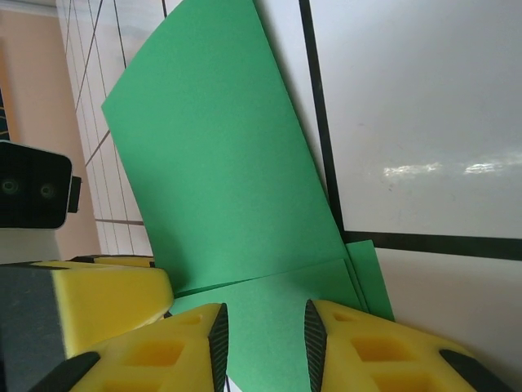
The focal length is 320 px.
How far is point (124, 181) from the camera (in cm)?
32.5
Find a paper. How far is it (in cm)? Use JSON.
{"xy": [363, 256], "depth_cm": 8.4}
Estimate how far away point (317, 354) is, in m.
0.08
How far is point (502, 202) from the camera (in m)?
0.06
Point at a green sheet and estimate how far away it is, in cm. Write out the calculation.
Pixel: (209, 139)
Endpoints: (164, 21), (258, 276)
Apparent size = sqrt((258 - 164)^2 + (276 - 21)^2) = 272 px
Real size: about 9.6 cm
Distance = focal length * real size / apparent size = 320 * 9.6 / 272 = 11.3 cm
